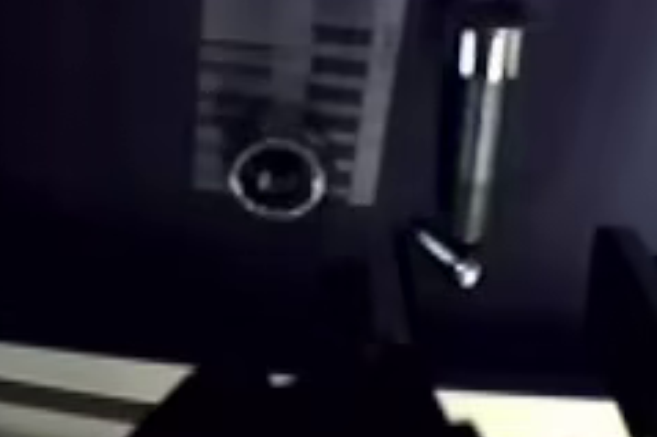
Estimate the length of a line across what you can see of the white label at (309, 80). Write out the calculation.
Real size ≈ 3.6 cm
Edges: (198, 71), (393, 88)
Apparent size = sqrt((393 - 198)^2 + (88 - 71)^2) = 196 px
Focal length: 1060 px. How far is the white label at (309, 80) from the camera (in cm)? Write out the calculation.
Distance = focal length * real size / apparent size = 1060 * 3.6 / 196 = 19.5 cm
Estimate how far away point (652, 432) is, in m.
0.144
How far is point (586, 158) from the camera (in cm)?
20.3
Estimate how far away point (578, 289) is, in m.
0.219
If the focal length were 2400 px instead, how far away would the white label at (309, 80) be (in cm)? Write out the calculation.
Distance = focal length * real size / apparent size = 2400 * 3.6 / 196 = 44.1 cm
